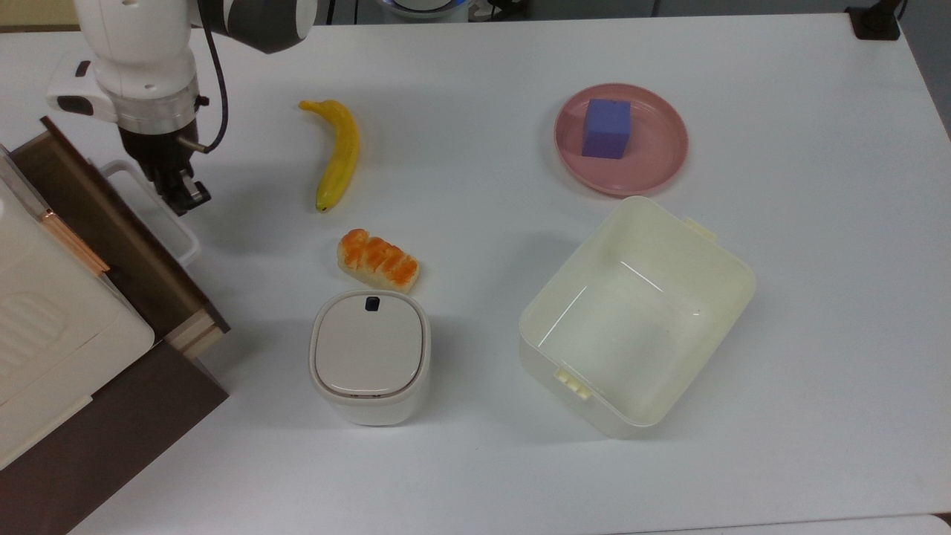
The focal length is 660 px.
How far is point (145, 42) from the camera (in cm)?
54.4
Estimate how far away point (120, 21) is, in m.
0.523
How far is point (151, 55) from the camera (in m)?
0.557
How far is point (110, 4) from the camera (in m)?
0.512
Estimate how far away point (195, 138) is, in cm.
68.7
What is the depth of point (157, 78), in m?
0.584
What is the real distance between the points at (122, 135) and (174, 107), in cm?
8.1
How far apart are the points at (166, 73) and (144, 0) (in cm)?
7.8
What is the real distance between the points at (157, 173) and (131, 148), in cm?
4.8
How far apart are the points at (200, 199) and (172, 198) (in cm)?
6.3
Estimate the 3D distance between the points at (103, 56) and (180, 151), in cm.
13.4
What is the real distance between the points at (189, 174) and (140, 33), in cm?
20.1
